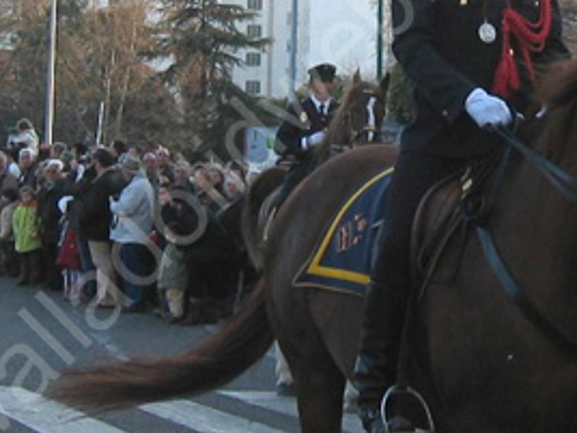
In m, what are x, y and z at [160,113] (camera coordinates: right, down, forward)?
(-5.46, -4.41, 78.20)

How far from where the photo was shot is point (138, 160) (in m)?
23.1

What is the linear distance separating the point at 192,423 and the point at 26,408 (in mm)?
1275

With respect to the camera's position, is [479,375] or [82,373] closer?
[479,375]

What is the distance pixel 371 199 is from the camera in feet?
21.7

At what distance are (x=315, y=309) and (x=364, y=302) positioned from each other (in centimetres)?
57

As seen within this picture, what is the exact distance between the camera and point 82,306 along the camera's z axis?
22.7 meters

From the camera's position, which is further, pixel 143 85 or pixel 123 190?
pixel 143 85

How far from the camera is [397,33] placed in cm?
621

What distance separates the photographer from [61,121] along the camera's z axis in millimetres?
79156

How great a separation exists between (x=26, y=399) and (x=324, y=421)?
26.1 feet

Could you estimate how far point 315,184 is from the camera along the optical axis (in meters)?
7.16

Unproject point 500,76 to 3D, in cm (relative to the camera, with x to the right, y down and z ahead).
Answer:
(70, -47, 622)

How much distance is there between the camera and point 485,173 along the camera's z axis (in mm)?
5809

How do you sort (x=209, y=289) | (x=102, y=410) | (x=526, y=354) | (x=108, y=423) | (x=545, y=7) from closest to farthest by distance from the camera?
(x=526, y=354) → (x=545, y=7) → (x=102, y=410) → (x=108, y=423) → (x=209, y=289)

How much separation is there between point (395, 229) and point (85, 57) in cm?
7462

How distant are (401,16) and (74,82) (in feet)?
240

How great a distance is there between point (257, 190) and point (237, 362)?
3.88 metres

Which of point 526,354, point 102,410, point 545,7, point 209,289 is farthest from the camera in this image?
point 209,289

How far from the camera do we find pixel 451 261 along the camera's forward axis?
5736 millimetres

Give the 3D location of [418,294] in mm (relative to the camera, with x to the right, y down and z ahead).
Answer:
(414, 248, 5902)

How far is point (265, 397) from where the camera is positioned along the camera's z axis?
1562 centimetres

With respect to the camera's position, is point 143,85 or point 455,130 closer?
point 455,130
